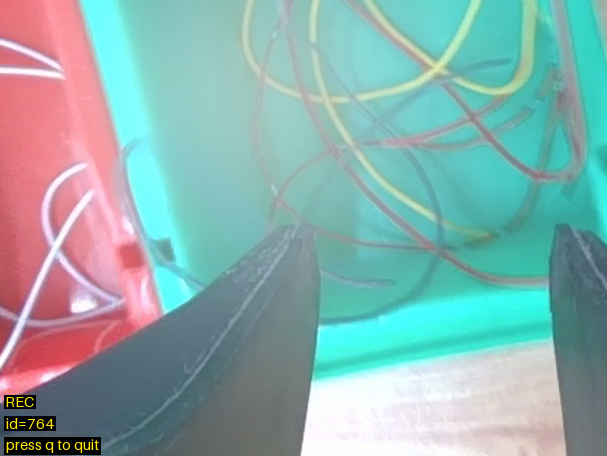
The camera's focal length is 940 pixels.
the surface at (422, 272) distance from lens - 12 inches
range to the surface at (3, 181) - 13 inches
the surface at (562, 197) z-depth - 11 inches
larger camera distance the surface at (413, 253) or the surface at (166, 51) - The surface at (413, 253)
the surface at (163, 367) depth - 4 inches
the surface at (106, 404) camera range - 3 inches
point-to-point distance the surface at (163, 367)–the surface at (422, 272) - 8 inches
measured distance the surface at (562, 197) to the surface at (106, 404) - 9 inches
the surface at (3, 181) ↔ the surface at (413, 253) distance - 6 inches
